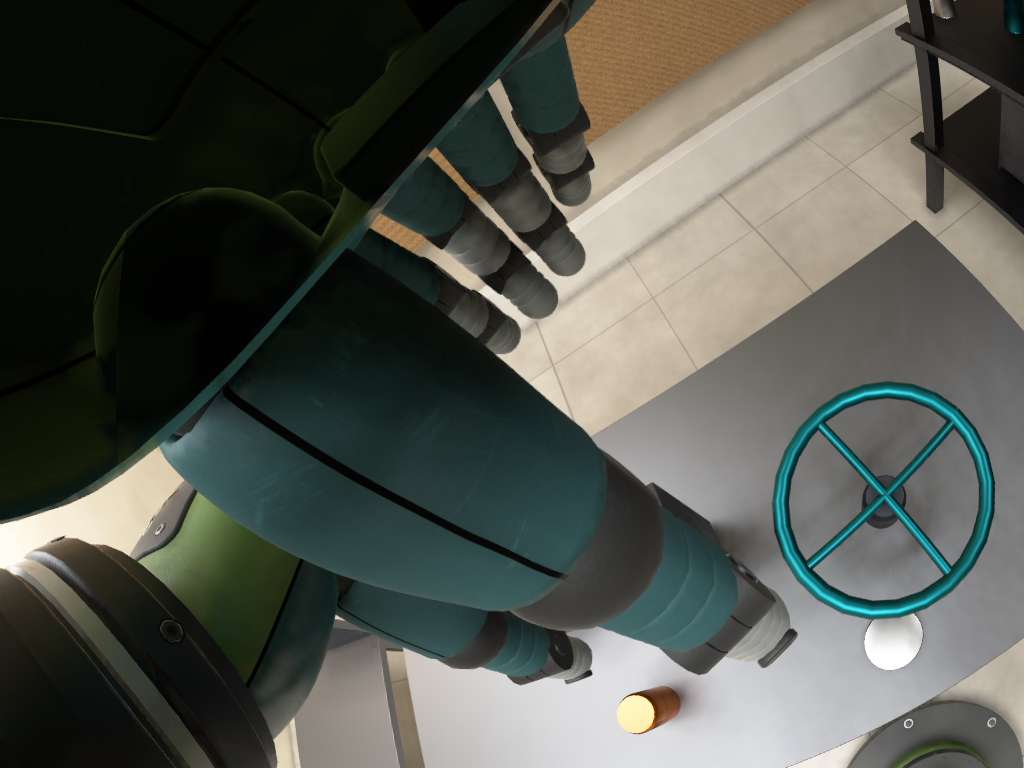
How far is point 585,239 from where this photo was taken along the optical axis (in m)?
1.982

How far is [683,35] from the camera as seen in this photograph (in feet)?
4.334

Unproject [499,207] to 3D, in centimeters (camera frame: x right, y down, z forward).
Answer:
(-0.3, -4.9, 13.3)

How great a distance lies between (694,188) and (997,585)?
1850mm

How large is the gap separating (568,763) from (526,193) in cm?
78.9

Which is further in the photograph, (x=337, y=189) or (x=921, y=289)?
(x=921, y=289)

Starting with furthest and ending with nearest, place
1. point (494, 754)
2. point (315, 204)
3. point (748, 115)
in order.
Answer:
point (748, 115)
point (494, 754)
point (315, 204)

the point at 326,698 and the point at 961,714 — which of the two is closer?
the point at 961,714

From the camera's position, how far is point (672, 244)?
1.973 metres

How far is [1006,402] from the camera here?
442mm

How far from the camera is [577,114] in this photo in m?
0.102

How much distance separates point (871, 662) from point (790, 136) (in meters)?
2.056

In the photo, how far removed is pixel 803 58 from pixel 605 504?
2.399 meters

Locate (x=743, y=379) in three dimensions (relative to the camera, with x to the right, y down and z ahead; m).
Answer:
(0.355, -0.007, 0.719)

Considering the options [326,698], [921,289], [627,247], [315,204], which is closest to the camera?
[315,204]

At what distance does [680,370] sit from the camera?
5.639 feet

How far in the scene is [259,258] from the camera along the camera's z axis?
3.3cm

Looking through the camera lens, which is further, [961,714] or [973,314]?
[961,714]

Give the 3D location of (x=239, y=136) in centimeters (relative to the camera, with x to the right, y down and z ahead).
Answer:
(-4.6, -4.2, 6.9)

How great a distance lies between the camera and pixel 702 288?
1798mm

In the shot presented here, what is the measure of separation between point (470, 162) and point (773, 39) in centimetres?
220.2

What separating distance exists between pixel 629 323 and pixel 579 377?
11.51 inches

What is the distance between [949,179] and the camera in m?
1.265
